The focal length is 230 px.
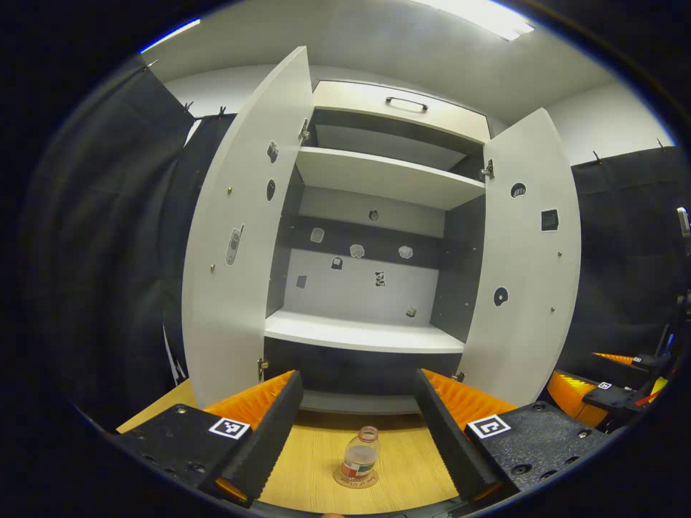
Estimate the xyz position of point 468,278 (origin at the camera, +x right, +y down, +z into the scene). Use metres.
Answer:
(0.313, 0.054, 0.524)

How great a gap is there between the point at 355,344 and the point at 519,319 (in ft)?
1.052

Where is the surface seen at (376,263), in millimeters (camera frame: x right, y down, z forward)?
(98, 17, 716)

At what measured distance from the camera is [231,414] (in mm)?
76

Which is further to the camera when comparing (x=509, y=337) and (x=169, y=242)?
(x=169, y=242)

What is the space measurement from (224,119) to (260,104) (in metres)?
1.054

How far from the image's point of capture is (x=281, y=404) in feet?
0.319

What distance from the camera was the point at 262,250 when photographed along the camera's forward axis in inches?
14.67

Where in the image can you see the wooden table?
(318,460)

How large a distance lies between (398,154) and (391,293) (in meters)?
0.517

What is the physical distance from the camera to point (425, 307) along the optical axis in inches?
28.27

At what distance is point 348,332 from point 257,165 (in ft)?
1.439

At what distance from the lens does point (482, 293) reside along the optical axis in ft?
1.415

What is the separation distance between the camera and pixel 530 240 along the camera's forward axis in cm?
30.8

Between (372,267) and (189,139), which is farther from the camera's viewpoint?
(189,139)

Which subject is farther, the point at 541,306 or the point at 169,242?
the point at 169,242

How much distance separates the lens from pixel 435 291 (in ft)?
2.353

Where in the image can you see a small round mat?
(357, 483)

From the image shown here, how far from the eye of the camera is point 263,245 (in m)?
0.377

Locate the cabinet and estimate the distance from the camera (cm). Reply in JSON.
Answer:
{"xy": [368, 216], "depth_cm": 71.9}
